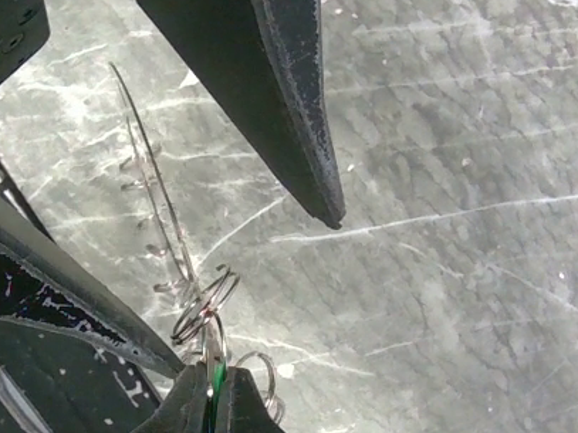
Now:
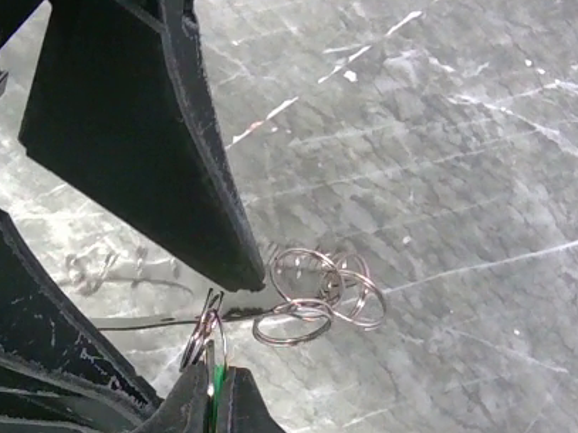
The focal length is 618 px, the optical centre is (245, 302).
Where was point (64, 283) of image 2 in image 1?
[75, 171]
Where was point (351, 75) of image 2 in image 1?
out of view
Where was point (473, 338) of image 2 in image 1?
[515, 277]
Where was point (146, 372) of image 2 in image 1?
[161, 280]
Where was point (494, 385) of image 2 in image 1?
[527, 328]
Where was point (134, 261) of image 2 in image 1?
[157, 154]
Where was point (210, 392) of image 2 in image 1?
on the gripper
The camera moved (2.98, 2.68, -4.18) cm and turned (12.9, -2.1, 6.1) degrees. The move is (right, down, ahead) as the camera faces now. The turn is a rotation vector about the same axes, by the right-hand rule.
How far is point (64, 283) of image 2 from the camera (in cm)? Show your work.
Same point in image 1: (75, 171)
Lens distortion: small
Without the rotation = (75, 171) rotated by (-12.9, 2.1, -6.1) degrees = (97, 329)
Parallax in y = 329 - 283 = 46 px
Pixels from centre = 329 - 302 = 27 px
Depth = (focal length · move down - pixels from centre · move ahead) / parallax = (618 · 2.68 - 27 · (-4.18)) / 46 = (1656.24 - (-112.86)) / 46 = 1769.1 / 46 = 38.5 cm
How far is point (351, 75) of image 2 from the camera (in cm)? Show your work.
Same point in image 1: out of view, so can't triangulate
Depth ≈ 39.3 cm
